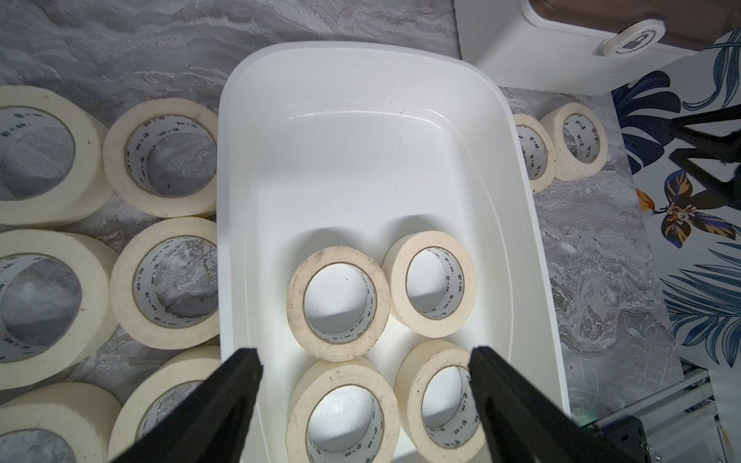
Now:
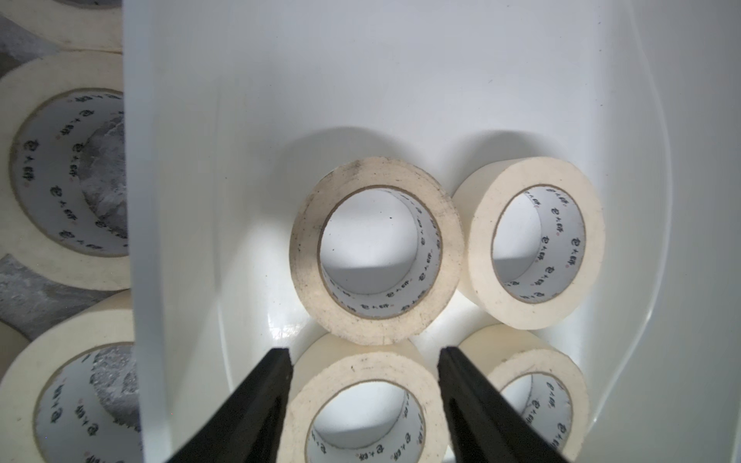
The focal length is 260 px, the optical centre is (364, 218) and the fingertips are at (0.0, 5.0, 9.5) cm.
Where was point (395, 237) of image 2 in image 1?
[351, 291]
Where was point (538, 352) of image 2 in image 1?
[449, 351]
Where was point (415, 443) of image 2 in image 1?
[379, 430]
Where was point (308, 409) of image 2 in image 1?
[305, 411]
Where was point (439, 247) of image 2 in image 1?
[375, 293]
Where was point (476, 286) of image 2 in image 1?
[401, 313]
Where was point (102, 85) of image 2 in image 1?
[183, 233]
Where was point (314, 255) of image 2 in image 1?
[301, 309]
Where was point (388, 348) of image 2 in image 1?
[352, 362]
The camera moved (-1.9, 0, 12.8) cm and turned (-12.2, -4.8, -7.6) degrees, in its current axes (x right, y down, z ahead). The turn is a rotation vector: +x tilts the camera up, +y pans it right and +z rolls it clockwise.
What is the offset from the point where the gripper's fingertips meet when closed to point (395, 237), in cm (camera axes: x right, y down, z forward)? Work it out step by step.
Match in image 1: (351, 291)
Lens distortion: small
Corrected for the turn = (351, 291) rotated by (12.2, 4.8, 7.6) degrees = (367, 233)
Disparity in x = 367 − 395 = -28 px
Pixels from centre = 367 − 364 = 3 px
Depth = (focal length × move right − pixels from centre × move ahead) / disparity = (260 × (-1.9) − 3 × 12.8) / (-28) = (-494 − 38.4) / (-28) = -532.4 / (-28) = 19.0 cm
Right of the camera = (x − centre x) × depth / focal length = (395 − 364) × 19.0 / 260 = 2.3 cm
Down from the camera = (y − centre y) × depth / focal length = (237 − 218) × 19.0 / 260 = 1.4 cm
From the fingertips = (right, down, depth) − fingertips = (2.3, 1.4, 19.0) − (0.0, 5.0, 9.5) = (2.3, -3.6, 9.5) cm
Would the fingertips close on that exact spot? no
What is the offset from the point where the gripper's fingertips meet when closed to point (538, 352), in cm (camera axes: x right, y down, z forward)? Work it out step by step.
Match in image 1: (449, 351)
Lens distortion: small
Corrected for the turn = (449, 351) rotated by (12.2, 4.8, 7.6) degrees = (451, 300)
Disparity in x = 451 − 538 = -87 px
Pixels from centre = 451 − 364 = 87 px
Depth = (focal length × move right − pixels from centre × move ahead) / disparity = (260 × (-1.9) − 87 × 12.8) / (-87) = (-494 − 1113.6) / (-87) = -1607.6 / (-87) = 18.5 cm
Right of the camera ≈ 12.5 cm
Down from the camera ≈ 9.0 cm
From the fingertips = (right, down, depth) − fingertips = (12.5, 9.0, 18.5) − (0.0, 5.0, 9.5) = (12.5, 4.0, 9.0) cm
Would the fingertips close on that exact spot? no
